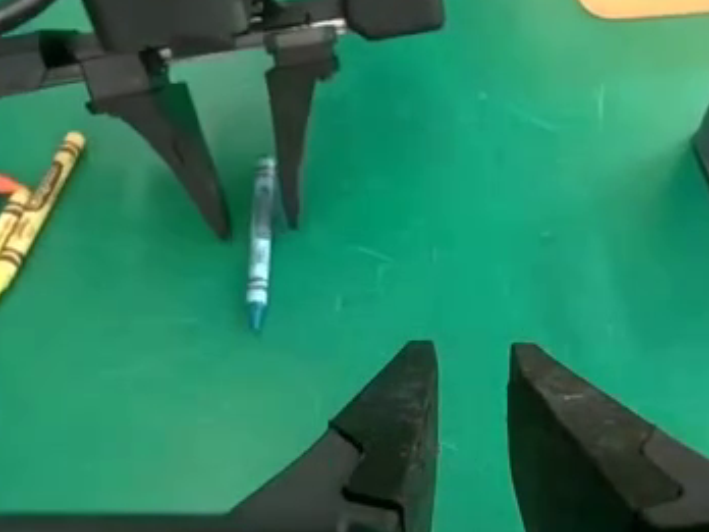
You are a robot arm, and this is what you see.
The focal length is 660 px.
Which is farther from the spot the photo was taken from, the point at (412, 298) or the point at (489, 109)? point at (489, 109)
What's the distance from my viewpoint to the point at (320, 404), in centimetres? 26.9
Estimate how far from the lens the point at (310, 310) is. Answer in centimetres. 28.9
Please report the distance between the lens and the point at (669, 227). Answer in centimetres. 31.6
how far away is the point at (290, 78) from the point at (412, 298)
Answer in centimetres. 10.6
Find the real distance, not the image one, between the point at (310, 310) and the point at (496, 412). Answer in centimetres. 8.9
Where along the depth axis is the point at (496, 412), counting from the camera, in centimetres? 26.7
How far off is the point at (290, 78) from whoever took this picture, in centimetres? 27.5
